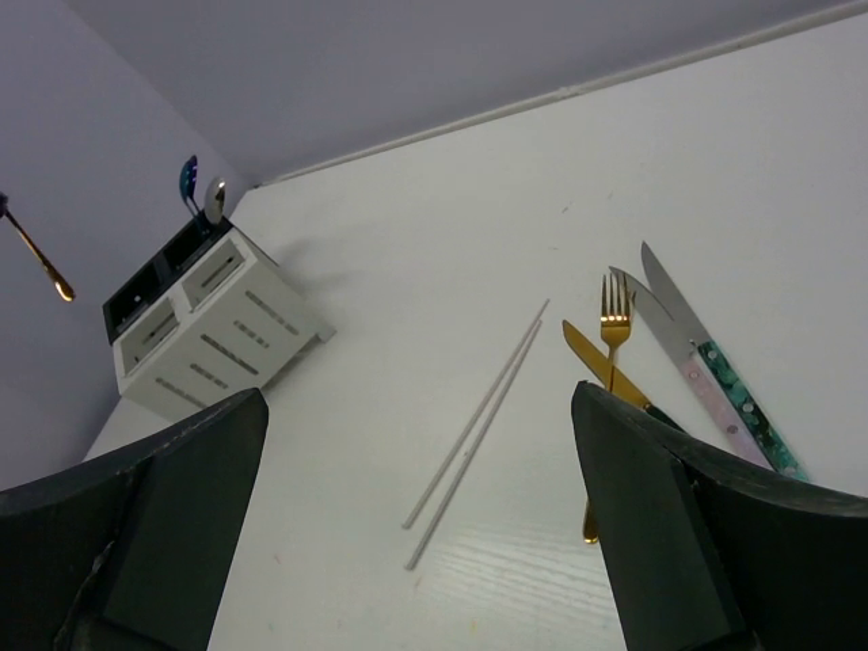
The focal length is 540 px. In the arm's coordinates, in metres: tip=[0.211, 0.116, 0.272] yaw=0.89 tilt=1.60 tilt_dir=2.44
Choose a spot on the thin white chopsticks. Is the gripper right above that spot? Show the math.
Thin white chopsticks: at (483, 431)
Going straight down, the gripper lands at: (644, 612)
Gap right in the image ≈ -0.091 m
Gap up in the image ≈ 0.147 m
Image right, in the arm's axes = (cos(yaw), sin(yaw)) = (cos(0.89), sin(0.89)) = (0.629, 0.777)
Image up, in the arm's axes = (-sin(yaw), cos(yaw)) = (-0.777, 0.629)
Move = gap right * image right + gap up * image up = -0.091 * (0.629, 0.777) + 0.147 * (-0.777, 0.629) = (-0.171, 0.022) m
Target = tip + move = (0.211, 0.116) + (-0.171, 0.022) = (0.040, 0.138) m
Length of the move = sqrt((-0.171)^2 + 0.022^2) = 0.172 m
Lined up (within 0.02 m)? 0.172 >= 0.02, so no
